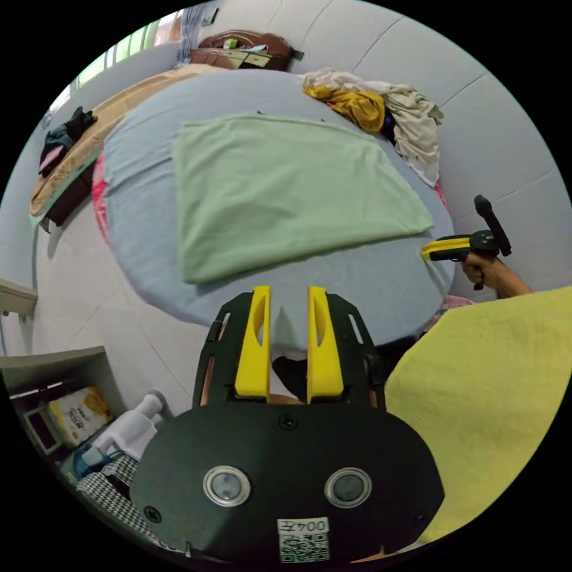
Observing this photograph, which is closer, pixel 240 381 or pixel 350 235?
pixel 240 381

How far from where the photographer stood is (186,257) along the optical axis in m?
0.188

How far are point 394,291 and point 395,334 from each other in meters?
0.089

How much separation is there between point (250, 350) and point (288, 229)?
0.699 feet

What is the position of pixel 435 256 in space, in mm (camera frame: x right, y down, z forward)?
(369, -89, 318)

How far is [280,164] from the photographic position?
268 millimetres

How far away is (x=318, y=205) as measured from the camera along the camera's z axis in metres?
0.277

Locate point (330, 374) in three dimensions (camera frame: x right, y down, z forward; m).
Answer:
(0.018, 0.036, 0.067)

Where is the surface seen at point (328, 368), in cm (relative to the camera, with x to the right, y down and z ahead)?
(1.8, 3.4, 6.9)

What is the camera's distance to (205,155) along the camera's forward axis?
224 mm

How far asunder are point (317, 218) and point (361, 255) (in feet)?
0.357

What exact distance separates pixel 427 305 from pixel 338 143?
0.490 metres

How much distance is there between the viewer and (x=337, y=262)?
0.907ft

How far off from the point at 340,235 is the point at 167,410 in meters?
1.411

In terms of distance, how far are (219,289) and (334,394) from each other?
199 millimetres

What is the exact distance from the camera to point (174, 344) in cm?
89.8

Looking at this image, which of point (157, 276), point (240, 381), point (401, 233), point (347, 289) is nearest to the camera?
point (240, 381)

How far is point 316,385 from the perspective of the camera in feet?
0.207

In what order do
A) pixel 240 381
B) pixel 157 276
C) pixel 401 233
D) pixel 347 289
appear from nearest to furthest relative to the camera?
1. pixel 240 381
2. pixel 157 276
3. pixel 347 289
4. pixel 401 233

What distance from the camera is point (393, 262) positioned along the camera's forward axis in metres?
0.322

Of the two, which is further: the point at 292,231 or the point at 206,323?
the point at 292,231

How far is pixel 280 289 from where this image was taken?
241 mm

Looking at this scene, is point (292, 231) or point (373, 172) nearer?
point (292, 231)
